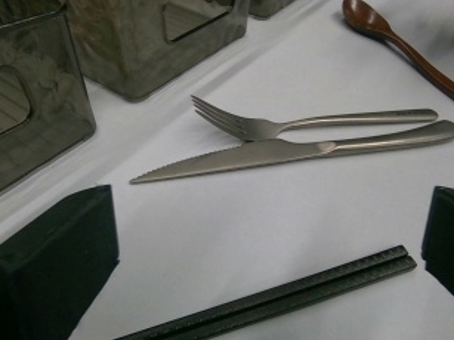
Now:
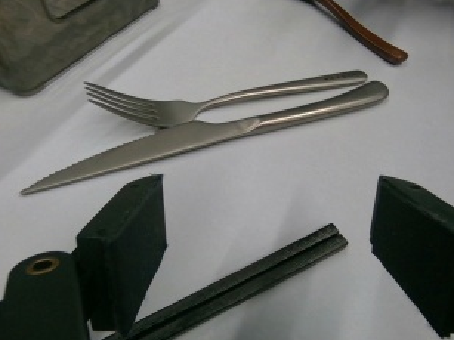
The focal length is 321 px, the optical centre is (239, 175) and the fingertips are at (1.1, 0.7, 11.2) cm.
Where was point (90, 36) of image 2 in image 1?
[189, 57]
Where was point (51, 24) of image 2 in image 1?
[165, 45]
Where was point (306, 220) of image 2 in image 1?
[376, 240]
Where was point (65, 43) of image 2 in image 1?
[170, 61]
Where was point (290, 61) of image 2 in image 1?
[364, 94]
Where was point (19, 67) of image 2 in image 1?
[134, 78]
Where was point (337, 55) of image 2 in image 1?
[409, 93]
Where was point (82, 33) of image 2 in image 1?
[183, 54]
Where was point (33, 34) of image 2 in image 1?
[150, 52]
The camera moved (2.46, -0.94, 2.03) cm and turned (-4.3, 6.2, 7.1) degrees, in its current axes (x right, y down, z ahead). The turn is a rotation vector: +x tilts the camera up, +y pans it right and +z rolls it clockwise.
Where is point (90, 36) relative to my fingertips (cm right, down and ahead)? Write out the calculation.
In image 1: (189, 57)
Lens distortion: small
Without the rotation = (189, 57) rotated by (4.3, -6.2, -7.1) degrees = (134, 35)
Parallax in x = 134 - 90 = 44 px
Pixels from centre = 134 - 239 = -105 px
Depth = (focal length * move right - pixels from centre * move ahead) / parallax = (321 * 2.46 - (-105) * 2.03) / 44 = (789.66 - (-213.15)) / 44 = 1002.81 / 44 = 22.8 cm
Right of the camera = (x - centre x) * depth / focal length = (90 - 239) * 22.8 / 321 = -10.6 cm
Down from the camera = (y - centre y) * depth / focal length = (36 - 175) * 22.8 / 321 = -9.9 cm
Offset = (right, down, depth) - fingertips = (-10.6, -9.9, 22.8) - (1.1, 0.7, 11.2) = (-11.7, -10.6, 11.6) cm
Between the fingers? no
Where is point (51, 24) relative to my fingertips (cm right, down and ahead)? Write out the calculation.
In image 1: (165, 45)
Lens distortion: small
Without the rotation = (165, 45) rotated by (4.3, -6.2, -7.1) degrees = (106, 24)
Parallax in x = 106 - 51 = 55 px
Pixels from centre = 106 - 239 = -133 px
Depth = (focal length * move right - pixels from centre * move ahead) / parallax = (321 * 2.46 - (-133) * 2.03) / 55 = (789.66 - (-269.99)) / 55 = 1059.65 / 55 = 19.3 cm
Right of the camera ~ -11.5 cm
Down from the camera ~ -9.2 cm
Offset = (right, down, depth) - fingertips = (-11.5, -9.2, 19.3) - (1.1, 0.7, 11.2) = (-12.6, -9.9, 8.1) cm
Between the fingers? no
